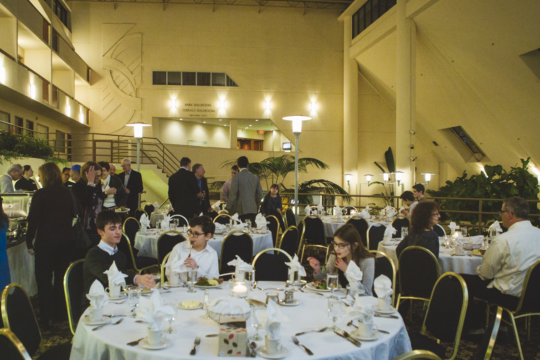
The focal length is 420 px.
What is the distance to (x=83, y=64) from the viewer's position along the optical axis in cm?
1488

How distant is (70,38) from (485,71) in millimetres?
13903

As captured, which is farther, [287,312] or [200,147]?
[200,147]

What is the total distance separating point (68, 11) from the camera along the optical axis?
15380mm

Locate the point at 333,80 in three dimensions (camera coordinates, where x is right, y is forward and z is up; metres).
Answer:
(2.49, 16.86, 3.92)

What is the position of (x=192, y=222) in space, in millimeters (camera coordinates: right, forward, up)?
(-630, 3348, -340)

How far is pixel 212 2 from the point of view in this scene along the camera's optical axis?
637 inches

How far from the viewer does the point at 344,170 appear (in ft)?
54.8

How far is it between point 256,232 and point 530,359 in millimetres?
3263

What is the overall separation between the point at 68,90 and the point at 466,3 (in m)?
12.4

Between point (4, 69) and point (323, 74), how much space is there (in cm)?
1110

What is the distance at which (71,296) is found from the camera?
2.82 metres

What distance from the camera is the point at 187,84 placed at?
16.0 metres

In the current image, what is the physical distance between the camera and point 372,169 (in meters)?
17.0

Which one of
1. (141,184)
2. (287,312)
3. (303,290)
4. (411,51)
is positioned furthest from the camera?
(411,51)

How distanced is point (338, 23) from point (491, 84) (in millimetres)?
7681

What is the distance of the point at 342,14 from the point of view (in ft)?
53.8

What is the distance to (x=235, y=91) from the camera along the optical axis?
53.4ft

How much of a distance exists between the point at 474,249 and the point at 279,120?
12.2m

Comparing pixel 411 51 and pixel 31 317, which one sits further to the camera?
pixel 411 51

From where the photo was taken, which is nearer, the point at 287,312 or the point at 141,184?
the point at 287,312

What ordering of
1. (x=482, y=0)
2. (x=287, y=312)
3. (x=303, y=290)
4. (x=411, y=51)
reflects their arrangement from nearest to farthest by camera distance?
1. (x=287, y=312)
2. (x=303, y=290)
3. (x=482, y=0)
4. (x=411, y=51)

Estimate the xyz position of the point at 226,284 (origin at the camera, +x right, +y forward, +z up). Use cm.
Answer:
(-31, 295, -74)
